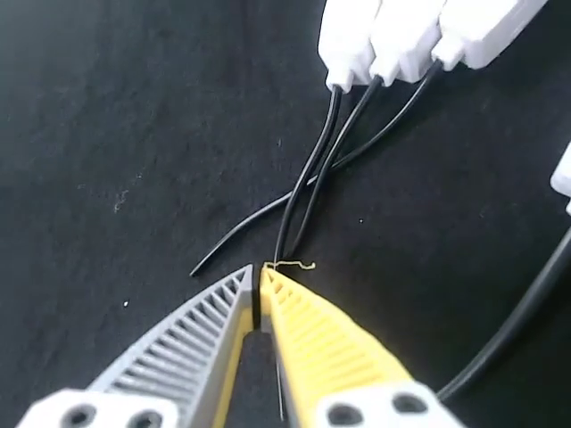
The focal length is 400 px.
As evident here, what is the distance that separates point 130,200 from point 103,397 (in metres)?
0.149

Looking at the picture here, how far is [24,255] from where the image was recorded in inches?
9.02

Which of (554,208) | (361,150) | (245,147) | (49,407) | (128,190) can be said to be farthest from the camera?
(128,190)

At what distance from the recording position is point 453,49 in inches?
5.95

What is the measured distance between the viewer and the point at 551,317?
131mm

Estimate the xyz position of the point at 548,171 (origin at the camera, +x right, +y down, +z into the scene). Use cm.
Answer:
(9.5, -1.3, 14.2)

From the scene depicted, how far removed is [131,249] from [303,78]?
4.65 inches

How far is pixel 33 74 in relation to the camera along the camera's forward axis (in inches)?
10.72

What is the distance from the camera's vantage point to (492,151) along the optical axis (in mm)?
151

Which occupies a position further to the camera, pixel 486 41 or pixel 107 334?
pixel 107 334

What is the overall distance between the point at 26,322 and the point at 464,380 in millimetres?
210

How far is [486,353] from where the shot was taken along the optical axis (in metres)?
0.134

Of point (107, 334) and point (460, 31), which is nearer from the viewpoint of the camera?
point (460, 31)

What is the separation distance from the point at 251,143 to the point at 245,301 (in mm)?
96

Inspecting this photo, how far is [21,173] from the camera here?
249 mm

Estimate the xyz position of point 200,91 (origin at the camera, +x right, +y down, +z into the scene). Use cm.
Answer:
(-4.0, -6.2, 21.3)

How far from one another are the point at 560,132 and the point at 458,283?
6.5cm

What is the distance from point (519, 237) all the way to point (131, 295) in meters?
0.165

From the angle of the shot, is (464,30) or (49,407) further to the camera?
(464,30)

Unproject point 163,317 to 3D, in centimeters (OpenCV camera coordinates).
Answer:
(-5.1, 4.9, 18.5)

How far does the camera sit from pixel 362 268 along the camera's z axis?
157 millimetres

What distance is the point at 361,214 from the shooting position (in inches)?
6.41

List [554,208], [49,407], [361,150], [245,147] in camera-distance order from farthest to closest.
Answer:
[245,147] → [361,150] → [554,208] → [49,407]
